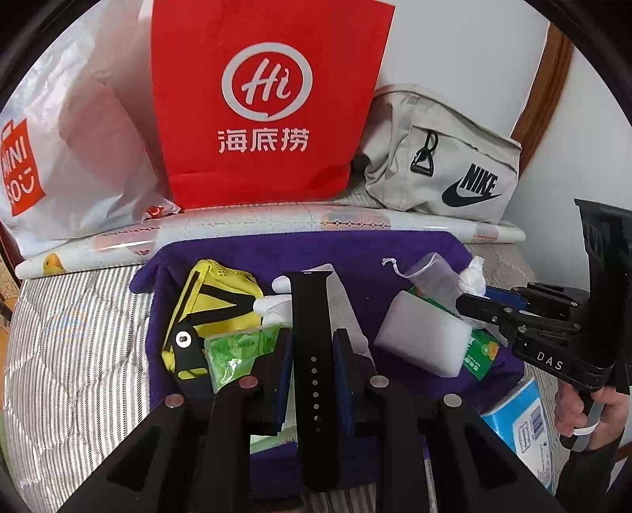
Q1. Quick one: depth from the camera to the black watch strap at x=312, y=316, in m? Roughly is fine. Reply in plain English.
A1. The distance from the camera to the black watch strap at x=312, y=316 comes out to 0.13 m.

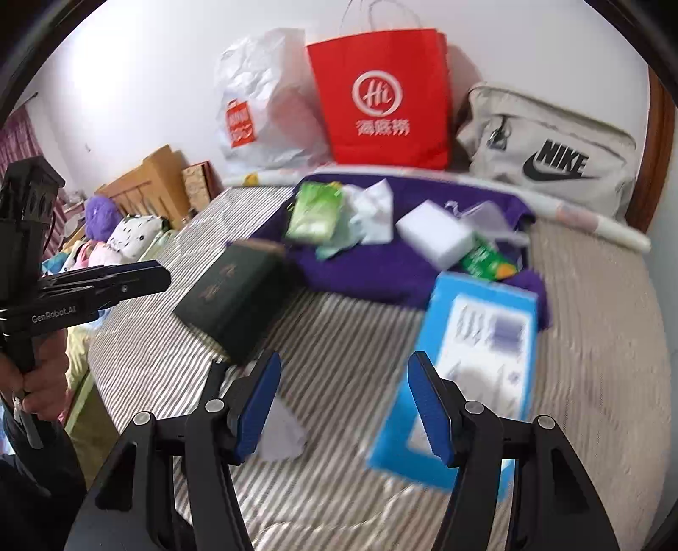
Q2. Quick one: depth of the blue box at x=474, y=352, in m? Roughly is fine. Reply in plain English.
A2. The distance from the camera to the blue box at x=474, y=352 comes out to 0.15 m.

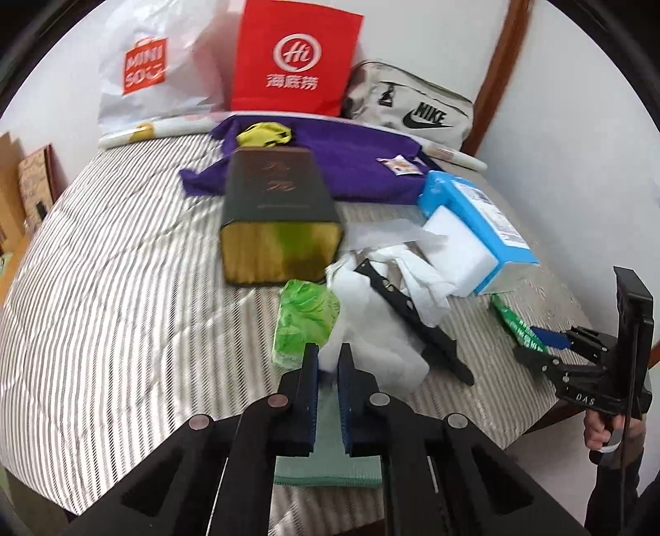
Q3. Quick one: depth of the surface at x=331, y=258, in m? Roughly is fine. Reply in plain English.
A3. The distance from the camera to the surface at x=331, y=258 comes out to 0.18 m.

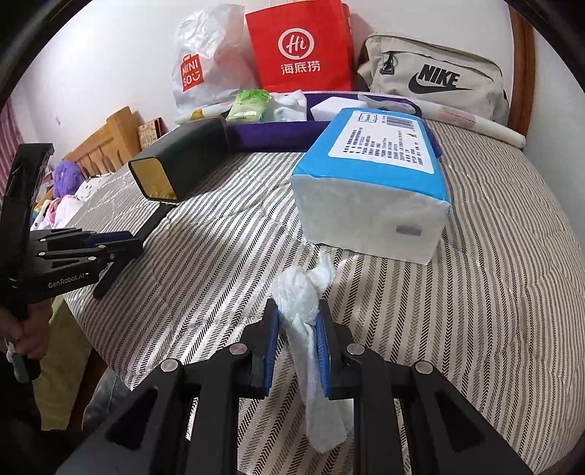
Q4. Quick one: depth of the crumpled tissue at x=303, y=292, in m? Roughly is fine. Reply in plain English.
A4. The distance from the camera to the crumpled tissue at x=303, y=292 comes out to 0.10 m.

